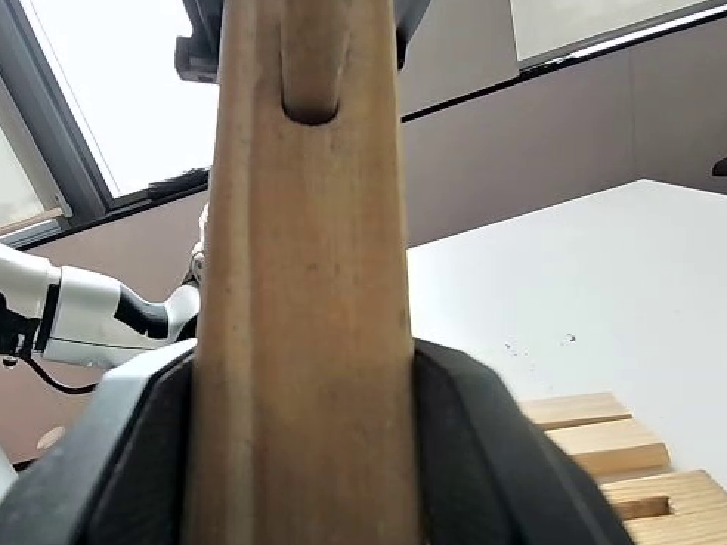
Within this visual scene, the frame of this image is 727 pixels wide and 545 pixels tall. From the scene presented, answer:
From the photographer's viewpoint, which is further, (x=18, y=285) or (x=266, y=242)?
(x=18, y=285)

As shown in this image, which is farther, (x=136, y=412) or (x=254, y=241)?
(x=254, y=241)

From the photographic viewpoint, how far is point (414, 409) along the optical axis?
8.4 centimetres

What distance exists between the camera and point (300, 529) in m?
0.072

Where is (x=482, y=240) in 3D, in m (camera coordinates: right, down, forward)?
(0.222, -0.058, 0.892)

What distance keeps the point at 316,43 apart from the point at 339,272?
1.69 inches

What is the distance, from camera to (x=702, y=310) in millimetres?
509

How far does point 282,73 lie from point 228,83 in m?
0.015

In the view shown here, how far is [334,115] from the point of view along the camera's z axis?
102mm

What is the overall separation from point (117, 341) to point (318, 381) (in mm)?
348

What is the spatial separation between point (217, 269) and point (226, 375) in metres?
0.022

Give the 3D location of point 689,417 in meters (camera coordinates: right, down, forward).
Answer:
(0.259, 0.117, 0.378)

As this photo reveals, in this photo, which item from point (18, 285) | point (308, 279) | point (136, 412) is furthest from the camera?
point (18, 285)

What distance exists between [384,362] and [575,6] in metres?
1.809

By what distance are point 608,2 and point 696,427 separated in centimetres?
160.0

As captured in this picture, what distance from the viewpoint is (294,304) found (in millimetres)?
86

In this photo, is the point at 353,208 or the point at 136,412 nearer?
the point at 136,412

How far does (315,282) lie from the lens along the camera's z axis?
0.088m

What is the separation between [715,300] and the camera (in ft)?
1.709

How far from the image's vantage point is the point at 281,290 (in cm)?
8.7

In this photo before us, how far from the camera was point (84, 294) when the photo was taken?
346 millimetres

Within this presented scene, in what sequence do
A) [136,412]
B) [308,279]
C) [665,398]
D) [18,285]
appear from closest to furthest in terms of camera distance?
[136,412], [308,279], [18,285], [665,398]

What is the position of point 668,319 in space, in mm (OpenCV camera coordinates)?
(318, 52, 507)
